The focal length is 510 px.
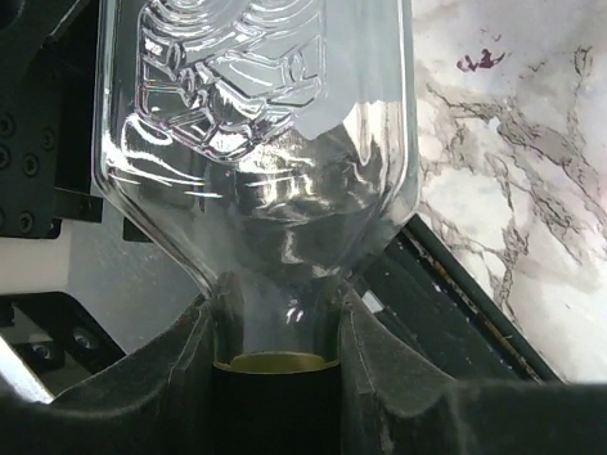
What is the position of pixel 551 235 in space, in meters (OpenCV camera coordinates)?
(0.133, 0.004, 0.269)

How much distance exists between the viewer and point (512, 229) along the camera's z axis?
0.922 ft

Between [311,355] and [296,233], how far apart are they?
30mm

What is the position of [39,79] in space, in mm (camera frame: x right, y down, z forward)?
(-67, -38, 127)

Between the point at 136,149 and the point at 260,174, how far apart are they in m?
0.031

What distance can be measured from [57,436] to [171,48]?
104mm

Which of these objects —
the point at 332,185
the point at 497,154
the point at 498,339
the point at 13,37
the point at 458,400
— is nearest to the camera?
the point at 458,400

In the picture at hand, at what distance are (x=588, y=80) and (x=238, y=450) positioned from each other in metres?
0.230

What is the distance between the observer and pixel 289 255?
4.78 inches

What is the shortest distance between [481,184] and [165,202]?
21.3 centimetres

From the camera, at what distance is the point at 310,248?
0.122 meters

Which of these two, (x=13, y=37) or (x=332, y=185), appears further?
(x=332, y=185)

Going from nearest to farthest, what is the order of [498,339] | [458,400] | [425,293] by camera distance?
1. [458,400]
2. [498,339]
3. [425,293]

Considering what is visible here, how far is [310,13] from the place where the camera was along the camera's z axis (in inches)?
4.94

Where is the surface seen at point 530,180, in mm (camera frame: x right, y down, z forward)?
(121, -25, 267)

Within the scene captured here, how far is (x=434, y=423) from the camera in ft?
0.128

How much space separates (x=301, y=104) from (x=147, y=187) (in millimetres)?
42

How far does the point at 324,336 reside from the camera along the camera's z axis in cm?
12.6

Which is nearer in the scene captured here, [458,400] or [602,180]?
[458,400]

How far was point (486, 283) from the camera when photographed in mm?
300

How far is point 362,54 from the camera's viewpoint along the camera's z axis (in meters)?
0.126

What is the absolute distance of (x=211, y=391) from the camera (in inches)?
3.37
